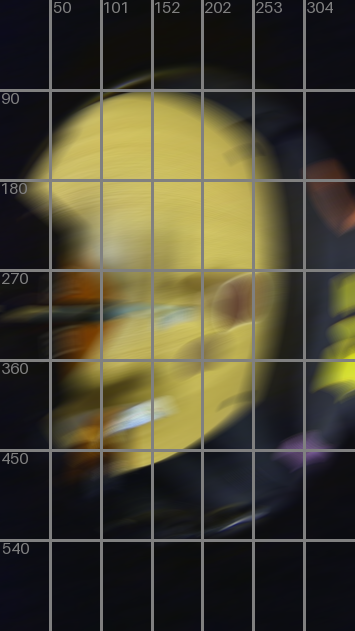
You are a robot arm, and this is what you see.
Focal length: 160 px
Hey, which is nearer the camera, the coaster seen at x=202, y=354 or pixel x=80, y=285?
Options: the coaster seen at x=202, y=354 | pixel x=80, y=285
pixel x=80, y=285

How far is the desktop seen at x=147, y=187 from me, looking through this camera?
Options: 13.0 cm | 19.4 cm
19.4 cm

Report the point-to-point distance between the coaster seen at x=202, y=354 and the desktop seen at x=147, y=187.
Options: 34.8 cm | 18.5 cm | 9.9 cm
34.8 cm

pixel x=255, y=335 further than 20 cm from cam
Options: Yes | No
Yes

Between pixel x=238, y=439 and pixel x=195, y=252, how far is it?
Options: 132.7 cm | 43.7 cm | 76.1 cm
76.1 cm

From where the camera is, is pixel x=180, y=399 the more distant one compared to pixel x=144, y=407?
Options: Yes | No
Yes

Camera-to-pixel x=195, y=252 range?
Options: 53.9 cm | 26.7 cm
26.7 cm

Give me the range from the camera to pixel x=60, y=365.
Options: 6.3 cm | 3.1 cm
6.3 cm

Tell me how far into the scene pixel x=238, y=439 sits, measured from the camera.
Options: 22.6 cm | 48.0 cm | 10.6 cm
48.0 cm

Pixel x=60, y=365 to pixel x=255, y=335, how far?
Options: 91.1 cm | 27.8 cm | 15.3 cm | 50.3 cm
50.3 cm

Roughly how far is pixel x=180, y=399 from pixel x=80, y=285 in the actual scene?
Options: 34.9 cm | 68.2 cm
34.9 cm

